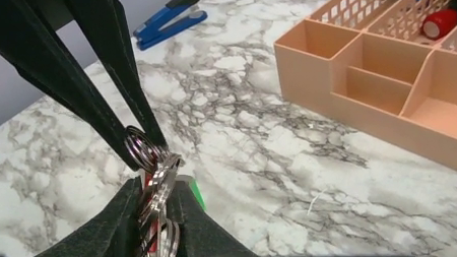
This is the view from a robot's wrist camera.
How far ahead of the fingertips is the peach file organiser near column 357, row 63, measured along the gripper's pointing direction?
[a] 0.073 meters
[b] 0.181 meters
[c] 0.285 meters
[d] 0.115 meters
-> c
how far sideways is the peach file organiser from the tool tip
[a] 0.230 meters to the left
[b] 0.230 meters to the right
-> b
